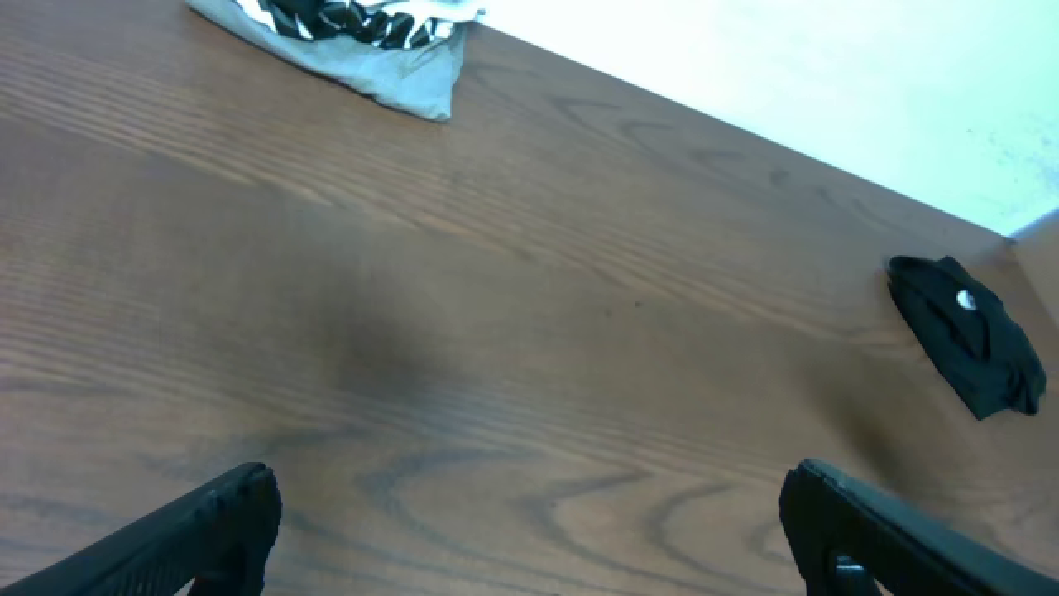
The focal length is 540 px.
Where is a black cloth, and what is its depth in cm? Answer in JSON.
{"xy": [977, 345], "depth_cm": 63.4}
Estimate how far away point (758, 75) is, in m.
0.712
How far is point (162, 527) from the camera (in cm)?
6.8
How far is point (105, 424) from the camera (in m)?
0.308
